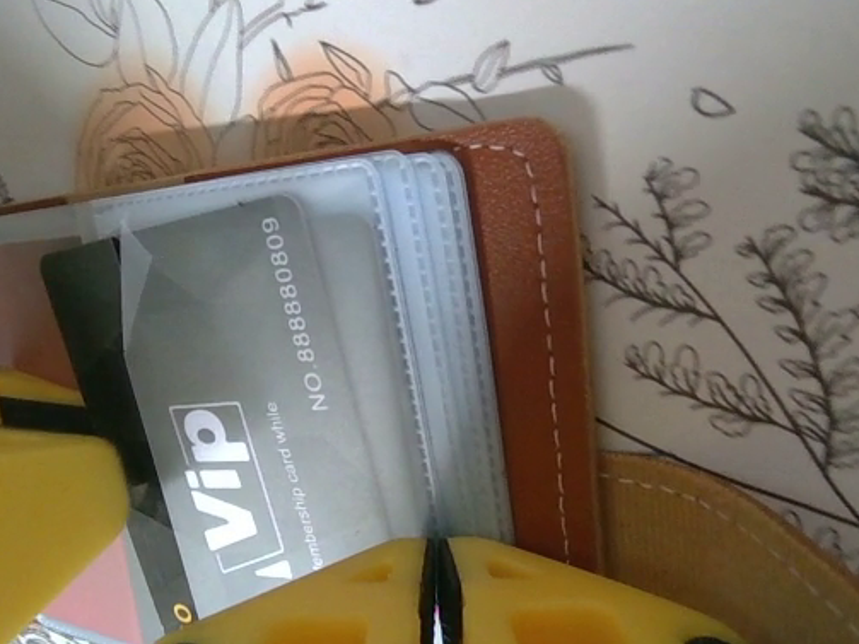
How far should the end effector advance along its axis to be level with the grey card at (265, 415)? Answer: About 0.010 m.
What's the vertical misalignment between the gripper heading and the grey card at (265, 415), seen in the wrist cam? Answer: I'd say 0.018 m up.
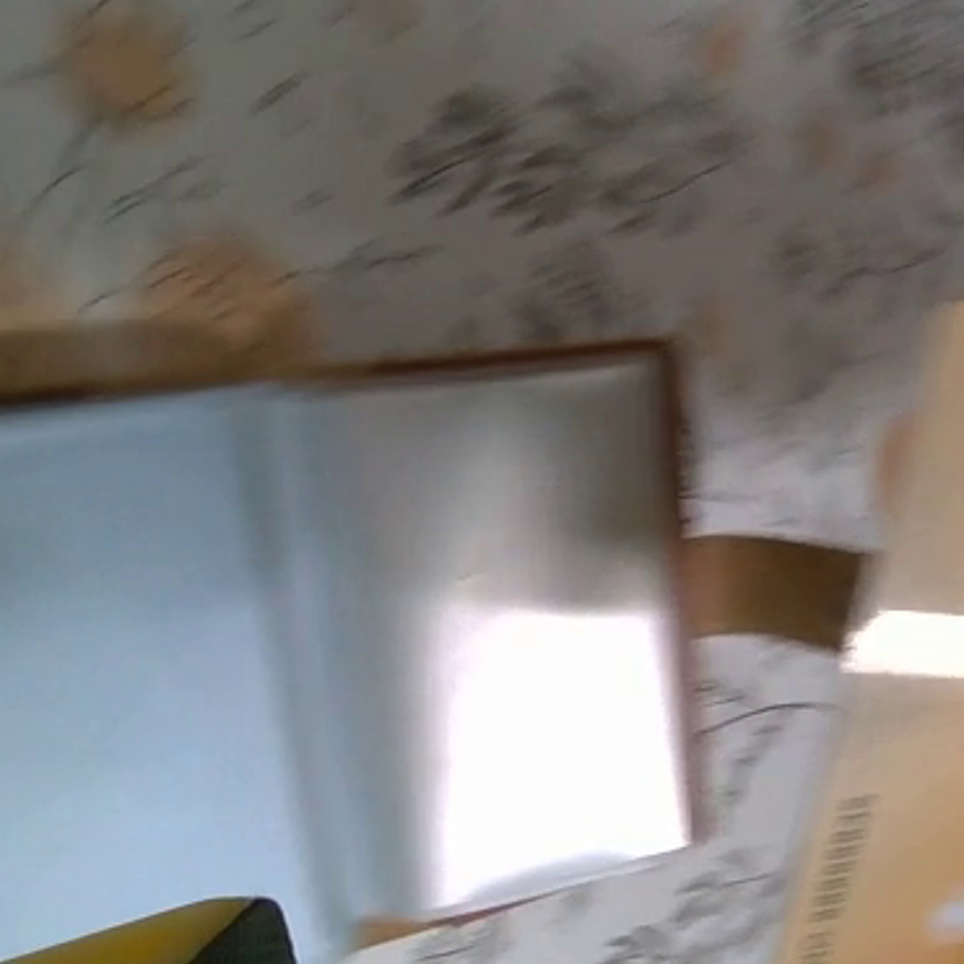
How far should the end effector advance along its axis to be level with the holder at (229, 648)? Answer: About 0.060 m.
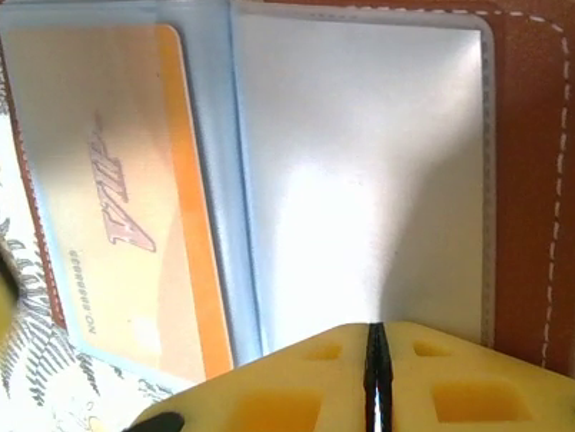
How far should the end effector advance along its axis to be level with the orange credit card at (109, 206)? Answer: About 0.049 m.
